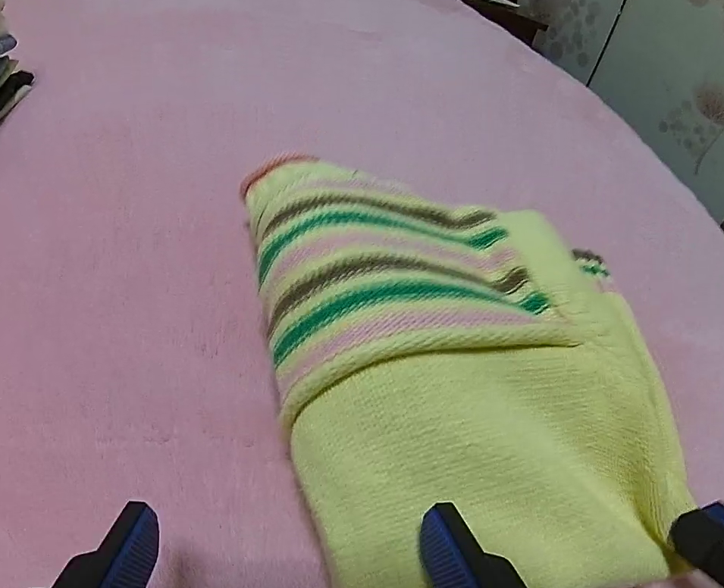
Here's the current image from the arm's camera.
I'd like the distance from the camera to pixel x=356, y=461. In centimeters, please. around 12.7 cm
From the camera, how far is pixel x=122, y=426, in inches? around 6.1 in
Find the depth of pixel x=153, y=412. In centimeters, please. around 16.2 cm
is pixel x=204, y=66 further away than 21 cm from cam yes
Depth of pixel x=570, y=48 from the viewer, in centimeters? around 145.3 cm
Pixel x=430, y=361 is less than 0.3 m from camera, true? yes
